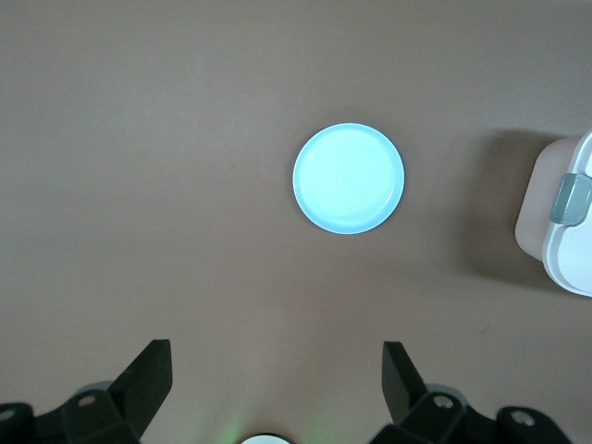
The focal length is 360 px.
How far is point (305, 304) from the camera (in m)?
0.665
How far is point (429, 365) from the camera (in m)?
0.667
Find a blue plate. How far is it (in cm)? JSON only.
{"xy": [348, 168], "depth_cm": 60.8}
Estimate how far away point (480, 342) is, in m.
0.651
